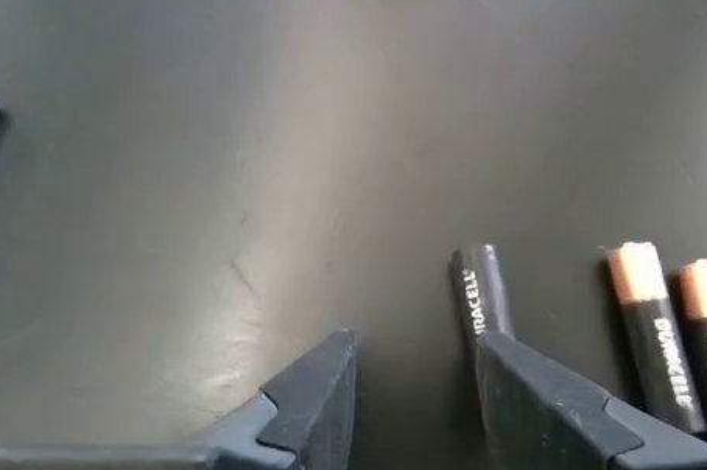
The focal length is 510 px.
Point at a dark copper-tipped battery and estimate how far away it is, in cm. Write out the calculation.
Location: (634, 262)
Endpoints: (632, 347), (678, 334)
Size in the image = √((678 − 632)² + (347 − 334)²) = 48 px
Real size ≈ 1.1 cm
Depth = focal length × real size ÷ size in the image = 510 × 1.1 ÷ 48 = 11.7 cm
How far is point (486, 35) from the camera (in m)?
0.148
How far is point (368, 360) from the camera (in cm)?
12.6
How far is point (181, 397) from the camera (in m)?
0.124
